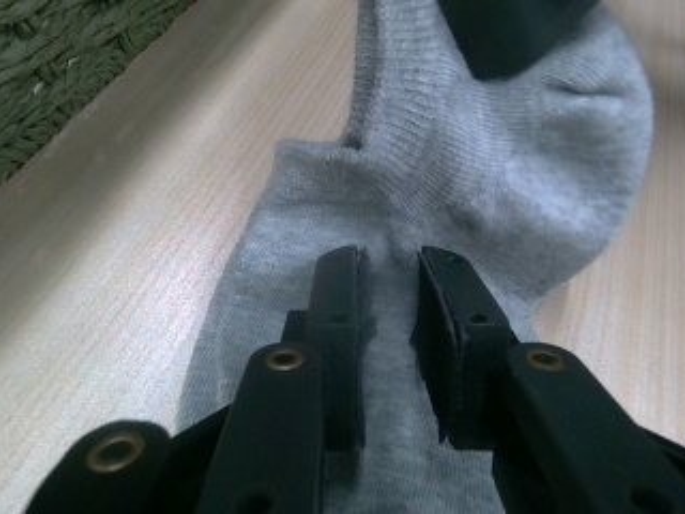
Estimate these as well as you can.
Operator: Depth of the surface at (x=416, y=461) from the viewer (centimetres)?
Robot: 8 centimetres
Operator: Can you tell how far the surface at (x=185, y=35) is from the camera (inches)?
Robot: 6 inches
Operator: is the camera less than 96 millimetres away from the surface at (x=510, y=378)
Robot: yes
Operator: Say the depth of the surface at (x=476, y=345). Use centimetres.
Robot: 7 centimetres
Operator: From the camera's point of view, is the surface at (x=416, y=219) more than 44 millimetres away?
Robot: yes
